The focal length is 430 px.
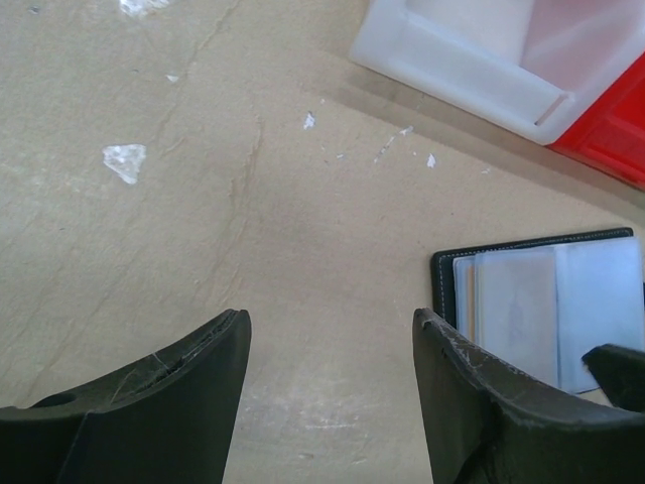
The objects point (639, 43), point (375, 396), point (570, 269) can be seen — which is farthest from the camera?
point (570, 269)

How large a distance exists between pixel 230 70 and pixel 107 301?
0.382 ft

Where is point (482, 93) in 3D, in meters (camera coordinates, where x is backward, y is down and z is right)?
(-0.203, -0.071, 0.077)

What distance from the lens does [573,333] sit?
0.260m

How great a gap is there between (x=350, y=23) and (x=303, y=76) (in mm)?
38

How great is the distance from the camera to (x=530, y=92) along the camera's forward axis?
20.3 cm

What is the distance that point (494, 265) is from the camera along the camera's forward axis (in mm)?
237

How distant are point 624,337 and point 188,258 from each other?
0.269 metres

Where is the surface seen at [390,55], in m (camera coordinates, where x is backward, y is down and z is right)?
(-0.188, -0.081, 0.030)

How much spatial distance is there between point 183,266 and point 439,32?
152mm

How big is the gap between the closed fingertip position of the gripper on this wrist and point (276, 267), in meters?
0.069

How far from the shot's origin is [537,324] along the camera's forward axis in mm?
250

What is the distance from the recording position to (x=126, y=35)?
190 millimetres

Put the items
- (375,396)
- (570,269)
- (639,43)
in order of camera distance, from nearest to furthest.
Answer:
1. (639,43)
2. (375,396)
3. (570,269)

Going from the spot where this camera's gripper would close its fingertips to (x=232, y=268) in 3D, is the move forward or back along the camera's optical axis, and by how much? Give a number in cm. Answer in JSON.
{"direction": "forward", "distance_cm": 5.7}

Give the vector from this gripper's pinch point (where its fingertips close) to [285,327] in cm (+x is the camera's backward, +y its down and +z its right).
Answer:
(-6.6, 1.5, -2.0)

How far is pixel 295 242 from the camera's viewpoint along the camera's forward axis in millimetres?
214

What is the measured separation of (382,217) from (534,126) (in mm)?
91

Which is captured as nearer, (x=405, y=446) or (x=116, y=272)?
(x=116, y=272)

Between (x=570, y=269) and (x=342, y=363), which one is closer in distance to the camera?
(x=342, y=363)

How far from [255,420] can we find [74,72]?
0.568 ft

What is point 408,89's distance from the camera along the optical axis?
0.755ft

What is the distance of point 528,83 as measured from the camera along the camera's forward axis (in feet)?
0.658

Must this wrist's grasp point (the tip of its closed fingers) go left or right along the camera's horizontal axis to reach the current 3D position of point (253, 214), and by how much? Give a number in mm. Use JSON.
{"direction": "left", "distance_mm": 35}

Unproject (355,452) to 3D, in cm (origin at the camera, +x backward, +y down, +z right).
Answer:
(-22.7, 11.2, 1.8)

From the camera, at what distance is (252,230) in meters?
0.208

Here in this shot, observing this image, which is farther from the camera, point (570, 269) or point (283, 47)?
point (570, 269)
